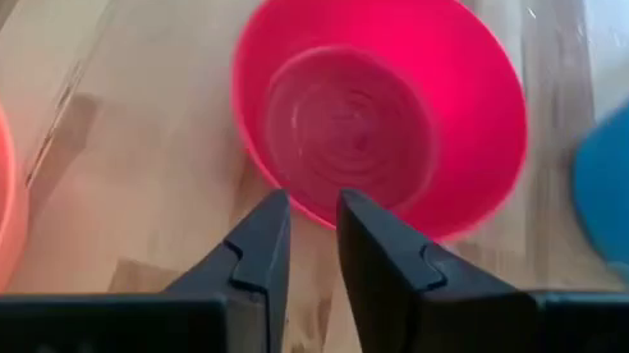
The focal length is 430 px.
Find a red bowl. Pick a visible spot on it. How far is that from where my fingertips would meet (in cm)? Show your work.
Where the fingertips would meet: pixel (319, 209), depth ~ 10.9 cm
Red bowl: pixel (380, 95), depth ~ 21.1 cm
Forward = object depth - fingertip depth = 21.1 - 10.9 = 10.2 cm
Right of the fingertips ~ 4.0 cm
Down from the fingertips ~ -3.9 cm
Total distance = sqrt(forward**2 + right**2 + down**2) = sqrt(10.2**2 + 4.0**2 + (-3.9)**2) = 11.6 cm
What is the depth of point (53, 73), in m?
0.190
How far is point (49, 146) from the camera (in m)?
0.178
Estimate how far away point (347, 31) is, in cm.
20.9
